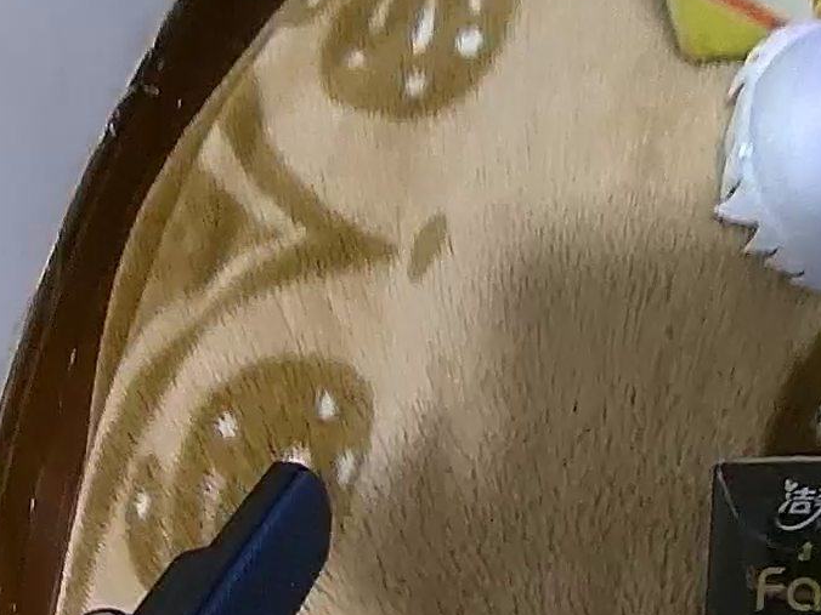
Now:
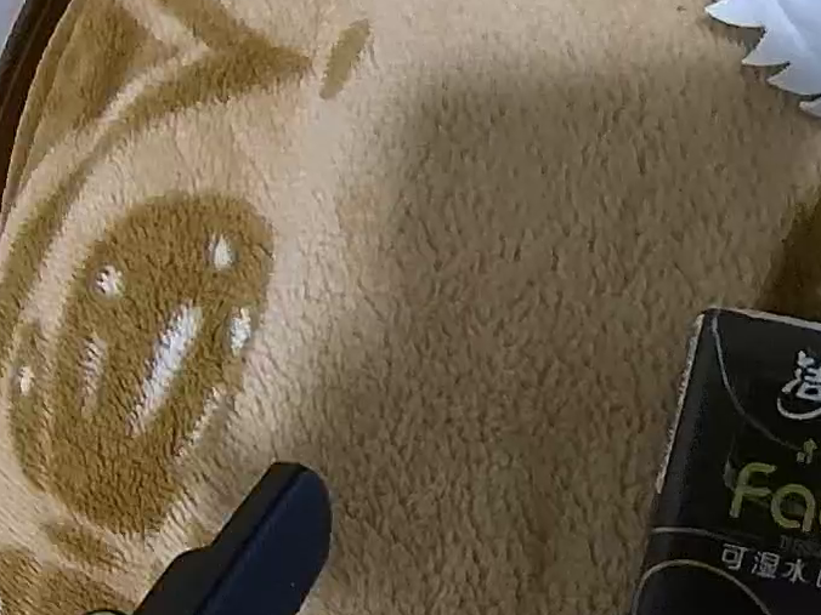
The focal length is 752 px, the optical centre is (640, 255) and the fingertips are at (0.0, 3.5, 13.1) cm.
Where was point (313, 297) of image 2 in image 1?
[411, 441]
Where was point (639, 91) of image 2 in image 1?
[666, 274]
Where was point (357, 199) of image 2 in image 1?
[444, 364]
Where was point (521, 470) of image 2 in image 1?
[582, 573]
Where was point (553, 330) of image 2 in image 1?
[604, 464]
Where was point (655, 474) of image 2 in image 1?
[688, 574]
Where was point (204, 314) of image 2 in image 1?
[313, 455]
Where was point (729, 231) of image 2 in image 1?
[739, 382]
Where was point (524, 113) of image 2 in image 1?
[575, 294]
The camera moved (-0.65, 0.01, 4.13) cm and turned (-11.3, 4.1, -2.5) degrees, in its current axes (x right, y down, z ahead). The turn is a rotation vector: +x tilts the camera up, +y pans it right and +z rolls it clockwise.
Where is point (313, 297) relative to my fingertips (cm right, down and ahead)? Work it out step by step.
Match in image 1: (411, 441)
Lens distortion: too large to triangulate
Estimated depth ≈ 14.9 cm
Right of the camera ≈ -6.9 cm
Down from the camera ≈ 0.9 cm
Offset = (right, down, depth) − fingertips = (-6.9, 0.9, 14.9) − (0.0, 3.5, 13.1) = (-6.9, -2.6, 1.8) cm
Is that point where the fingertips would close? no
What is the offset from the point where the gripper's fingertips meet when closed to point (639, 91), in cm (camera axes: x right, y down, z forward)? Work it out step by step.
Match in image 1: (666, 274)
Lens distortion: too large to triangulate
Estimated depth ≈ 15.1 cm
Right of the camera = (x − centre x) × depth / focal length = (639 − 640) × 15.1 / 752 = 0.0 cm
Down from the camera = (y − centre y) × depth / focal length = (91 − 255) × 15.1 / 752 = -3.3 cm
Offset = (right, down, depth) − fingertips = (0.0, -3.3, 15.1) − (0.0, 3.5, 13.1) = (0.0, -6.8, 2.0) cm
Is that point where the fingertips would close? no
